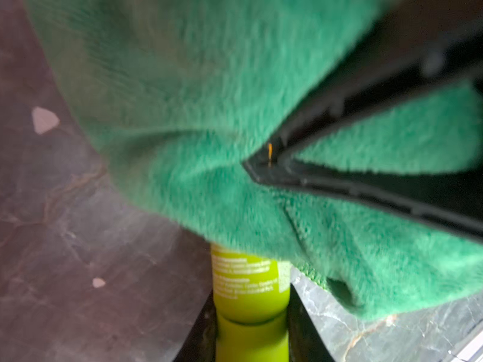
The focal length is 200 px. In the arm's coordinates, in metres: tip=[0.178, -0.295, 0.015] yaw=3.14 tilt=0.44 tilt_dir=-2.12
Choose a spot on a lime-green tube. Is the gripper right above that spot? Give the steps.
Lime-green tube: pixel (251, 281)
Going straight down, the gripper lands at: (253, 294)
Gap right in the picture ≈ -0.005 m
Gap up in the picture ≈ 0.018 m
Picture right, in the arm's axes = (cos(yaw), sin(yaw)) = (cos(3.14), sin(3.14)) = (-1.000, 0.002)
Picture up, in the arm's axes = (-sin(yaw), cos(yaw)) = (-0.002, -1.000)
Move = gap right · picture right + gap up · picture up = -0.005 · (-1.000, 0.002) + 0.018 · (-0.002, -1.000) = (0.005, -0.018) m
New position = tip + move = (0.178, -0.295) + (0.005, -0.018) = (0.183, -0.313) m
Length of the move = √(0.005² + (-0.018)²) = 0.019 m
Lined up (within 0.02 m)? 0.019 < 0.02, so yes
